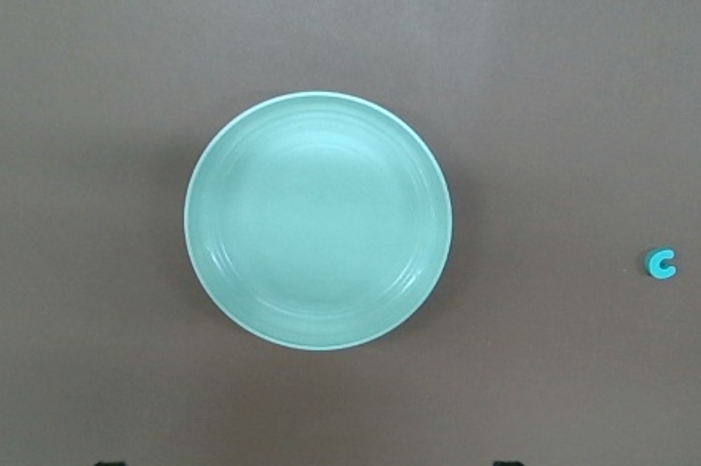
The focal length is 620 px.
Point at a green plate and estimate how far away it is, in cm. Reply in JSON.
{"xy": [319, 205], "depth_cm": 47.0}
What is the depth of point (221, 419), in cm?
52.2
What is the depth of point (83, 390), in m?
0.51
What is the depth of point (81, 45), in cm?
43.6
